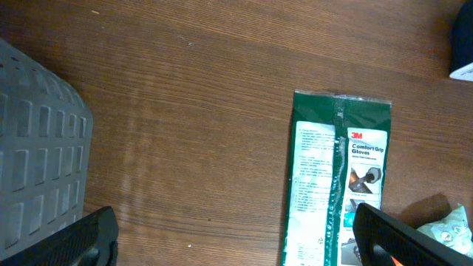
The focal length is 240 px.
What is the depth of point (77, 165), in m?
0.267
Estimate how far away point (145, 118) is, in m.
0.312
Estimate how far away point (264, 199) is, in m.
0.323
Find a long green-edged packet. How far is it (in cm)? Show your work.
Position in the image: (341, 122)
Opposite edges: (289, 178), (382, 185)
Span in pixels = sqrt((382 - 289)^2 + (185 - 178)^2) = 93 px
Real span: about 13.0 cm
Distance = focal length * real span / span in pixels = 240 * 13.0 / 93 = 33.5 cm
